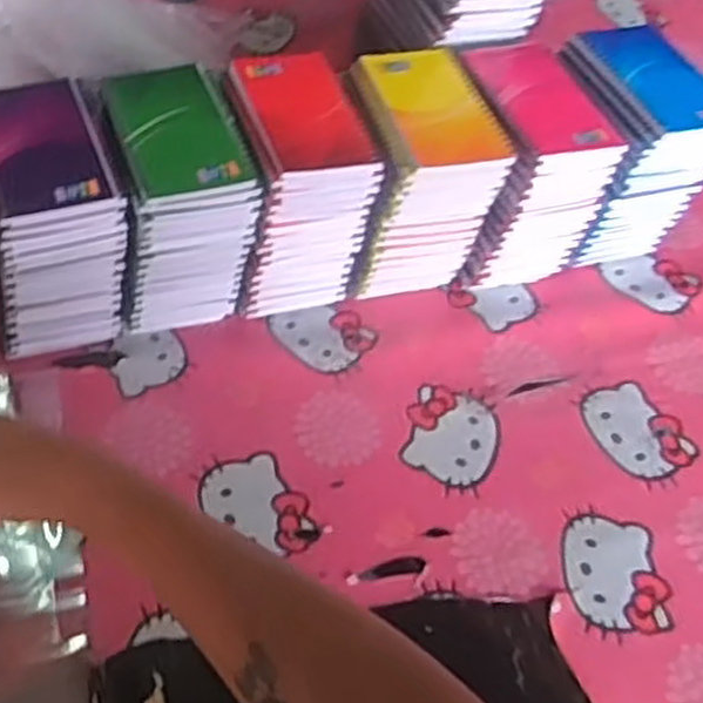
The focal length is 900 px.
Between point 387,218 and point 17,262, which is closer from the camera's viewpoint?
point 17,262

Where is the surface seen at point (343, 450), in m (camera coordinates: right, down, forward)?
(-0.010, 0.072, 0.720)

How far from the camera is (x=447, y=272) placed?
82.0 centimetres

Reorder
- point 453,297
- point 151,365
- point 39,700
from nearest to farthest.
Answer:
point 39,700 < point 151,365 < point 453,297

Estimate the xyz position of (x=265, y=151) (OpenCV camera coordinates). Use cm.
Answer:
(-6.2, -14.7, 64.7)

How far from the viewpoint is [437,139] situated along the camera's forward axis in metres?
0.742

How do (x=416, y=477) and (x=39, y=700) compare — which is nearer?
(x=39, y=700)

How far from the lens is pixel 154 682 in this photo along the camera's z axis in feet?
1.958

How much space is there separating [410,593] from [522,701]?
0.299ft

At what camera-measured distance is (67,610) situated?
1.955 feet

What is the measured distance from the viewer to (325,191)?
677mm

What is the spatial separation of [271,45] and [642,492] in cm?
58.2

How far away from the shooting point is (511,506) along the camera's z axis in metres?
0.734

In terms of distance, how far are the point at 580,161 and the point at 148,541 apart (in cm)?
48.2

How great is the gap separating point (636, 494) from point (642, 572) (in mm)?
60

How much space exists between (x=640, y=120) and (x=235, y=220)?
34.8cm

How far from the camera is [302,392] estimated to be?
74.1 centimetres

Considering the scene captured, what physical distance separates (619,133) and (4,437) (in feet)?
1.815

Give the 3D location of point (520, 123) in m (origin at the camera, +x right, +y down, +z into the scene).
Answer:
(0.133, -0.184, 0.735)

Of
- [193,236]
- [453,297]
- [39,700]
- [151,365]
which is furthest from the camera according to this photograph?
[453,297]

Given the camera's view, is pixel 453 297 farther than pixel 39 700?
Yes

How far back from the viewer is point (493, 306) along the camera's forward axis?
83.6cm

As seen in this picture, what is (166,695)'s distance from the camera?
0.597 metres
